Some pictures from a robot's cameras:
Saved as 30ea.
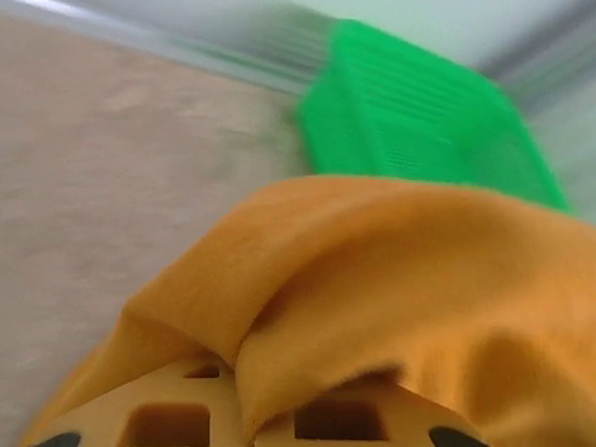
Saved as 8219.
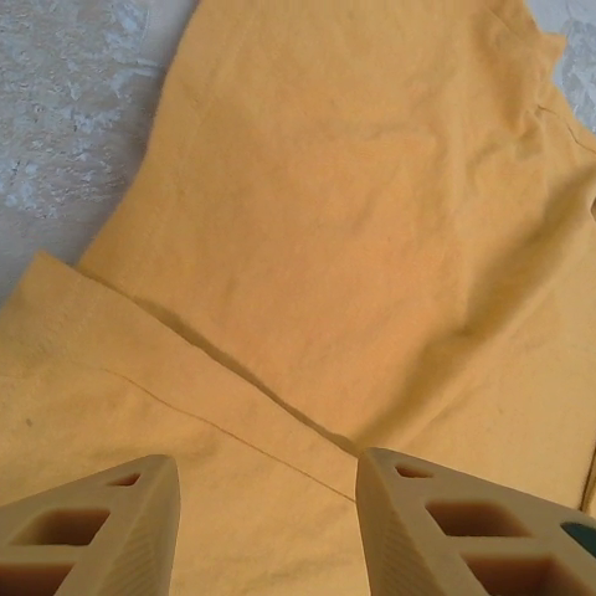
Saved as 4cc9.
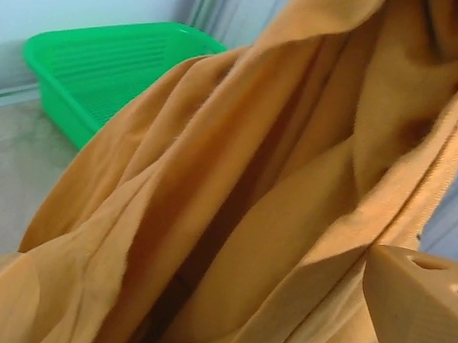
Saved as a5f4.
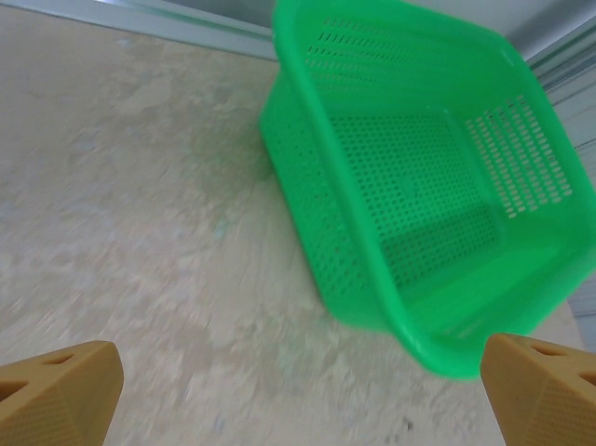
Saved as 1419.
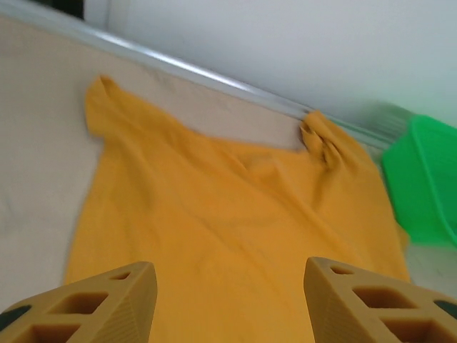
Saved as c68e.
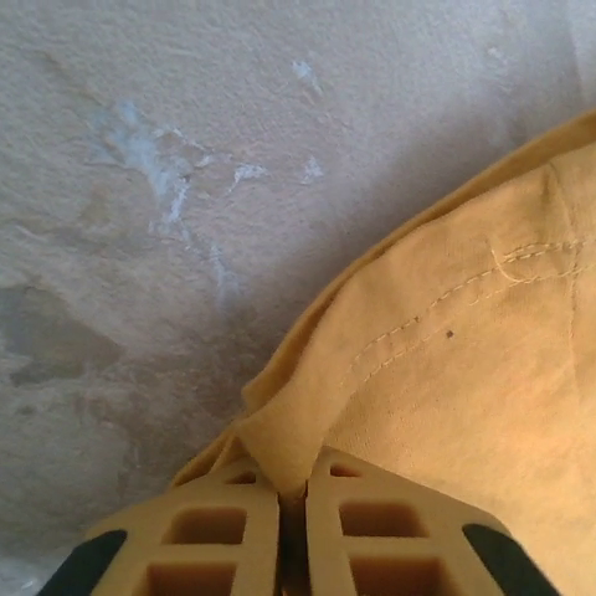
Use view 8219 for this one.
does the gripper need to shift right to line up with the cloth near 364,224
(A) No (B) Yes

(B) Yes

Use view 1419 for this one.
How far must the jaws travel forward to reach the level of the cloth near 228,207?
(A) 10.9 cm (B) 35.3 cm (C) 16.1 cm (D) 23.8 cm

(D) 23.8 cm

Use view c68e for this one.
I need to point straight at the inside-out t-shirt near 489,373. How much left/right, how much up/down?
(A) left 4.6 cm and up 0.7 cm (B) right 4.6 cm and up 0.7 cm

(B) right 4.6 cm and up 0.7 cm

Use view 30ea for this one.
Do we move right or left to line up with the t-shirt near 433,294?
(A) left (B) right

(B) right

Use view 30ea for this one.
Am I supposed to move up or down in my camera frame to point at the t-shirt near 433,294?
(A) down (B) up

(B) up

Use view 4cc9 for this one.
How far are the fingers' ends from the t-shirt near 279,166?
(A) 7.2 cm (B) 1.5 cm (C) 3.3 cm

(C) 3.3 cm

